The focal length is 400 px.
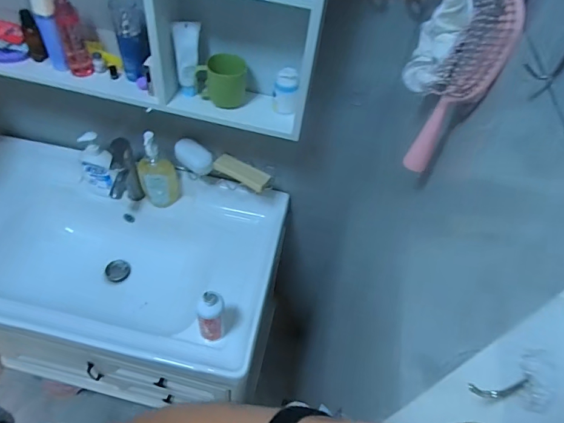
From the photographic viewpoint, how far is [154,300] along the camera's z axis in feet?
3.691

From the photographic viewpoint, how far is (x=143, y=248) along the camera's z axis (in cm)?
113.4

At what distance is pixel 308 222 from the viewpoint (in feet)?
4.645

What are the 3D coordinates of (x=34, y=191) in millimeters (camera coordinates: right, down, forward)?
(-684, -54, 1084)

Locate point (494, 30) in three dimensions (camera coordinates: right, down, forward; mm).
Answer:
(160, -137, 307)

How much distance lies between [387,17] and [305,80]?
0.187 meters

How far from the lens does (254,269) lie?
98.3 centimetres

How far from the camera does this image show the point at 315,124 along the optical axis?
1.104 metres

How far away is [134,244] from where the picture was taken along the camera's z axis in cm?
112.9

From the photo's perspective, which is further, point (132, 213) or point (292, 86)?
point (132, 213)

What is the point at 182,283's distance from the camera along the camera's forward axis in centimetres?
109.9

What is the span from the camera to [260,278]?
0.955 metres

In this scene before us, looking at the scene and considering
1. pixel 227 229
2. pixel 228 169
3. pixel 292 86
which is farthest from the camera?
pixel 227 229

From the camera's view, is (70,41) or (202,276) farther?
(202,276)

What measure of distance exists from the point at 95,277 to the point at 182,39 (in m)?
0.712

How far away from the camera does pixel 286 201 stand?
1.099m

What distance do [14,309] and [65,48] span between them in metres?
0.725

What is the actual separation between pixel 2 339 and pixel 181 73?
1046 millimetres

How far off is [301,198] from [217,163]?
1.554ft

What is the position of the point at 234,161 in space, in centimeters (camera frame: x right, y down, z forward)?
(-11.9, -12.4, 98.9)

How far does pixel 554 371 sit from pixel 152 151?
36.65 inches

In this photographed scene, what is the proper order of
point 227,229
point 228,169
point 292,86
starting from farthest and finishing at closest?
1. point 227,229
2. point 228,169
3. point 292,86

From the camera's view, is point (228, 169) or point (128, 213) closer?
point (228, 169)
